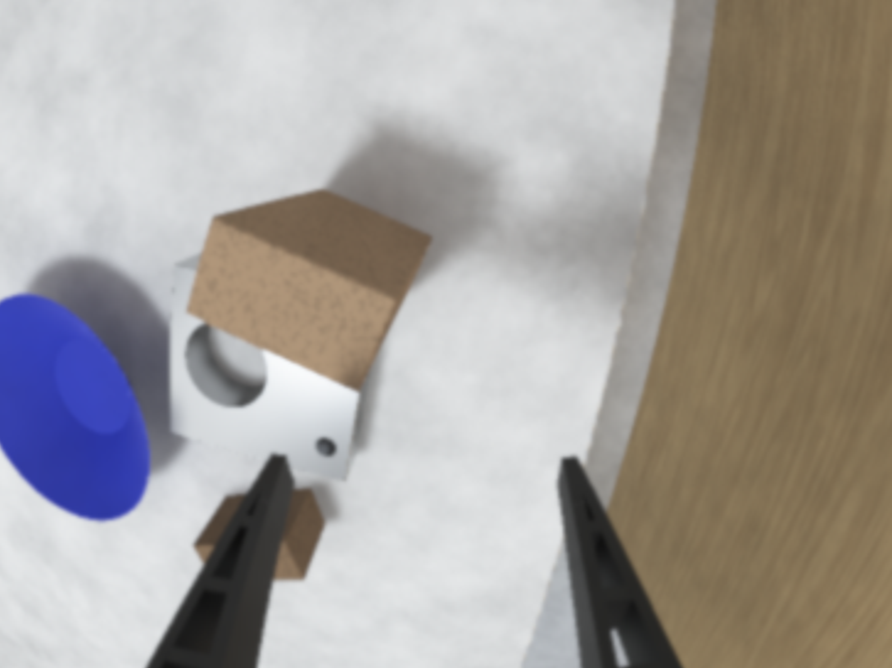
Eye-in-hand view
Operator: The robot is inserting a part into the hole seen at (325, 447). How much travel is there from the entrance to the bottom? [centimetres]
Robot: ~1.4 centimeters.
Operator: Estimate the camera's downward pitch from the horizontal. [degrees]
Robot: ~71 deg.
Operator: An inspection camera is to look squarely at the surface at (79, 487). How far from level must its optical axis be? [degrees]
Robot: ~43 deg.
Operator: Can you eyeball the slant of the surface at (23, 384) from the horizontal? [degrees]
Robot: ~47 deg.
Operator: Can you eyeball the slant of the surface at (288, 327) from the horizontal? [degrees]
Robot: ~0 deg.
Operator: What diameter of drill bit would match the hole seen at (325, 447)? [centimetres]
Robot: ~1.2 centimeters.
